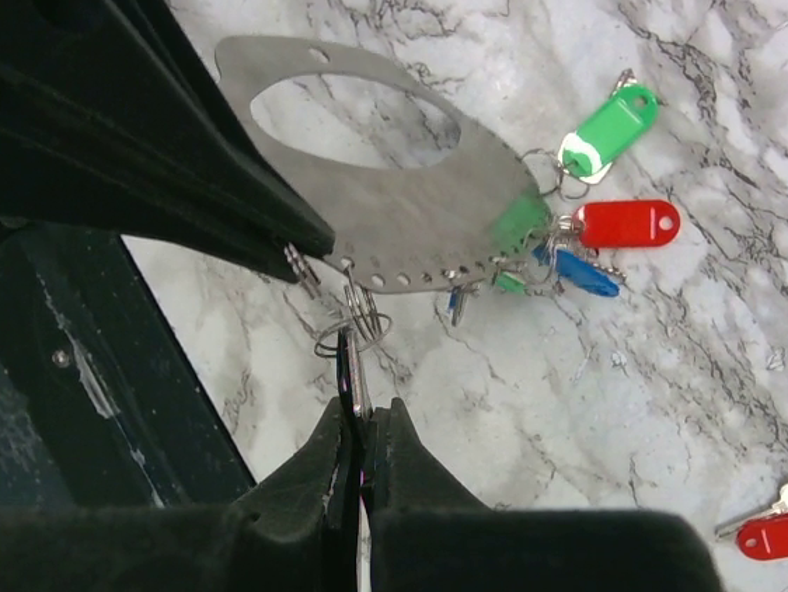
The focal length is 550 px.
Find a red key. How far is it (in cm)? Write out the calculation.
Pixel: (613, 222)
Endpoints: (579, 225), (679, 222)
Size in the image = sqrt((679 - 579)^2 + (225 - 222)^2) = 100 px
Real size ≈ 4.5 cm
Depth = focal length * real size / size in the image = 550 * 4.5 / 100 = 24.8 cm
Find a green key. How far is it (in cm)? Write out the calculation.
Pixel: (628, 112)
Endpoints: (594, 114), (625, 149)
Size in the image = sqrt((625 - 594)^2 + (149 - 114)^2) = 47 px
Real size ≈ 2.1 cm
Depth = focal length * real size / size in the image = 550 * 2.1 / 47 = 24.6 cm
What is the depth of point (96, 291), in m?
0.340
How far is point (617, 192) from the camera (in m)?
0.260
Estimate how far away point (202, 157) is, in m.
0.103
